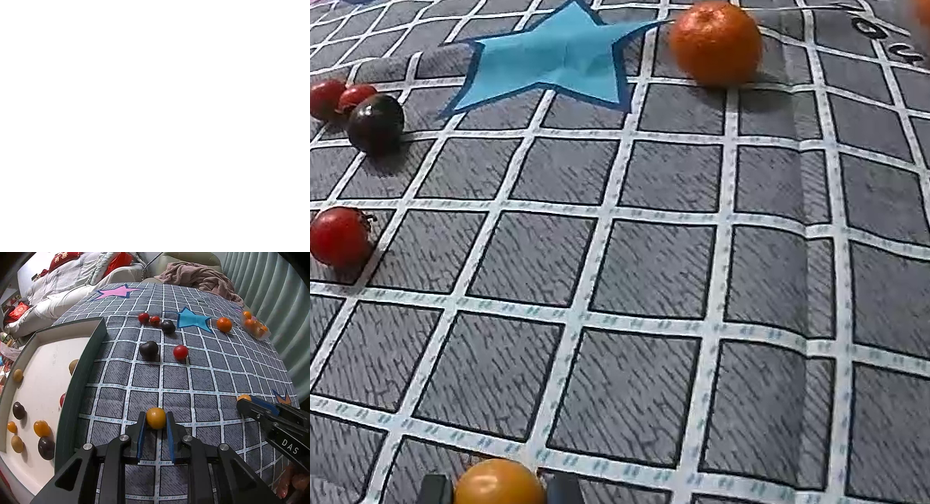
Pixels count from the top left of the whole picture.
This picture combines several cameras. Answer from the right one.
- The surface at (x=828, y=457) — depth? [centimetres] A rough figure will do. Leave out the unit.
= 12
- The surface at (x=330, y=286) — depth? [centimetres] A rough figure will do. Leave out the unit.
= 17
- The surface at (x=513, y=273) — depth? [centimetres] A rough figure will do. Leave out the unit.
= 17
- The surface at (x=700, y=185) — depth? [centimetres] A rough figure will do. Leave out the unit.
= 19
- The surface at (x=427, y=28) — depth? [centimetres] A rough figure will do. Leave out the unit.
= 31
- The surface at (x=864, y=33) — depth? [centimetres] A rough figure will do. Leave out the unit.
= 26
